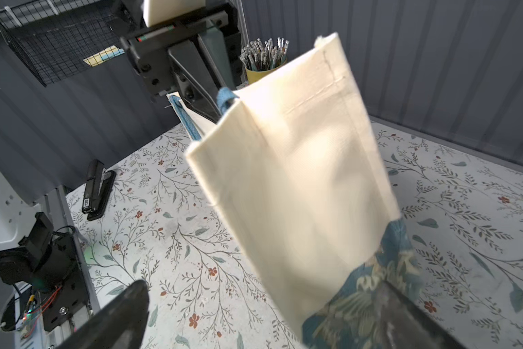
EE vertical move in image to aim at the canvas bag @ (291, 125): up
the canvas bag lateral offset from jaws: right by 14 millimetres
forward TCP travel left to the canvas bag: 52 millimetres
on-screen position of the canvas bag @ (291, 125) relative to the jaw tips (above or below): above
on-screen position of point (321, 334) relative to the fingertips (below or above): below
